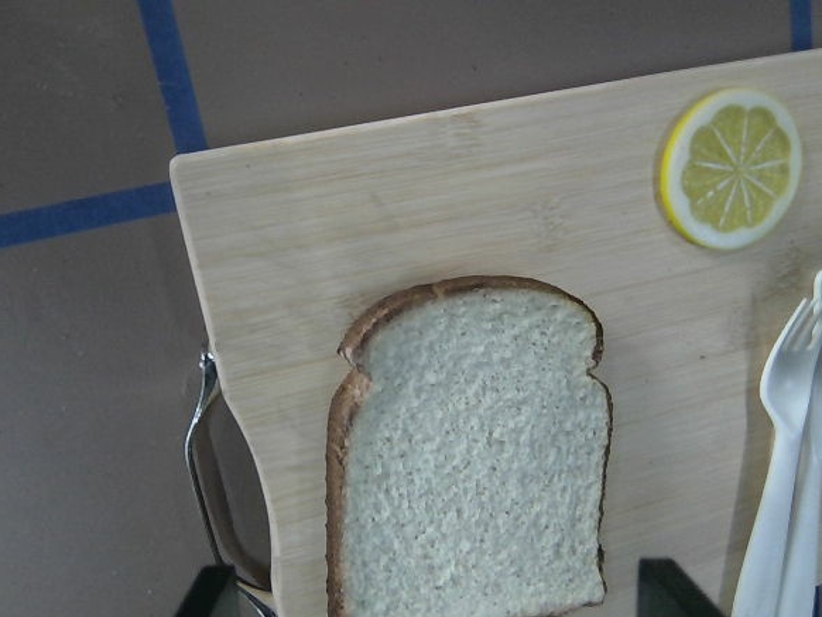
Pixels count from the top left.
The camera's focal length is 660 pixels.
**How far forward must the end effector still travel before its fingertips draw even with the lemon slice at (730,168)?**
9.4 cm.

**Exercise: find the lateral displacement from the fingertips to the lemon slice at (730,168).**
11.6 cm to the right.

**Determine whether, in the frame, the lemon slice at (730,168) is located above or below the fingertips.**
Above.

